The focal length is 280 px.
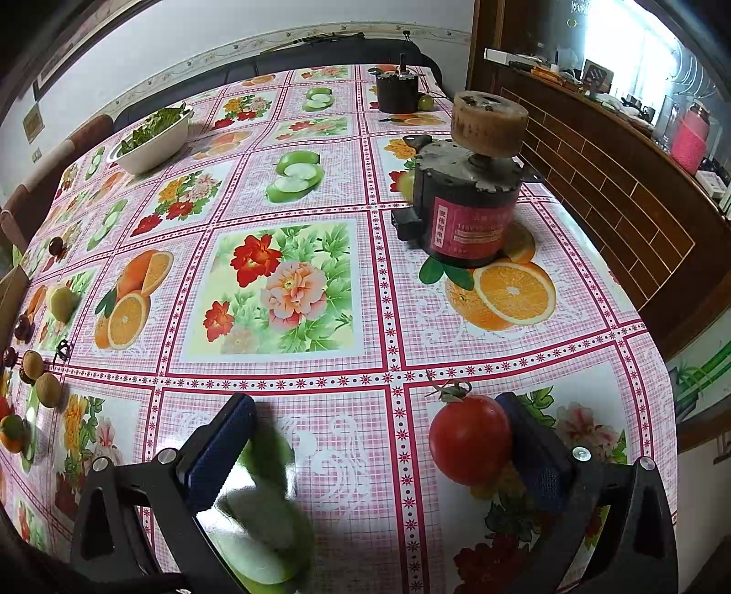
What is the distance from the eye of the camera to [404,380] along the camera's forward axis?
0.129m

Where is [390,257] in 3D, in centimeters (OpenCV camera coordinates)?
(1.1, -3.5, 17.3)

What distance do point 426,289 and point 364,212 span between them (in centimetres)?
8.0

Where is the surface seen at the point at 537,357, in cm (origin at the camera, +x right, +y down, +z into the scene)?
(8.9, 2.3, 13.3)

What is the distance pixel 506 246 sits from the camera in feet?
0.579

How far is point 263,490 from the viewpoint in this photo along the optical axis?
0.321ft

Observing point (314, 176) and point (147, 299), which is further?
point (314, 176)

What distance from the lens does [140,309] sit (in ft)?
0.491

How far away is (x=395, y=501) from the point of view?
0.320 ft

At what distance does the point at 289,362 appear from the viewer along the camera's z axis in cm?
13.3

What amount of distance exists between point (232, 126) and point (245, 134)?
0.157ft

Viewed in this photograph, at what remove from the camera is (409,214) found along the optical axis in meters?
0.158

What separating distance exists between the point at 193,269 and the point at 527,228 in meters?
0.249

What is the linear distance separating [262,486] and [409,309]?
11.5 cm

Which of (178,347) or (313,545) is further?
(178,347)

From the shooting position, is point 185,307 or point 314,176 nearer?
point 185,307

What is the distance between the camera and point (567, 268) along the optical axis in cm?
16.6

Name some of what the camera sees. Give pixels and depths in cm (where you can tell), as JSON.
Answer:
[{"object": "wooden cabinet", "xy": [617, 183]}, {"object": "red tomato", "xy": [471, 439], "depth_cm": 8.4}, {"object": "green grape", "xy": [426, 102], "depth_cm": 30.9}]
